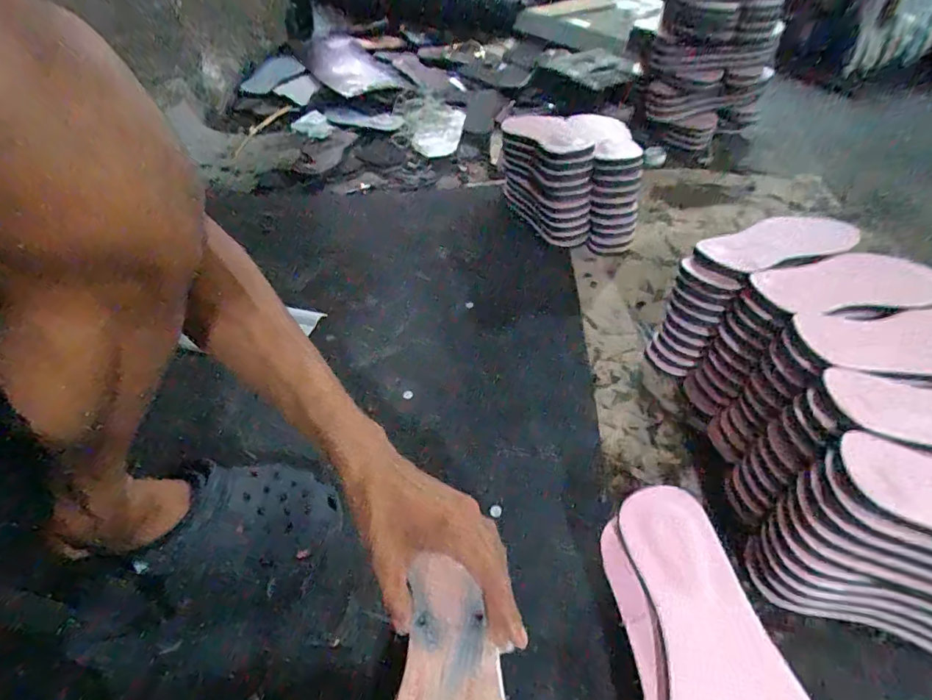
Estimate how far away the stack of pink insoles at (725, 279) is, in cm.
62.8
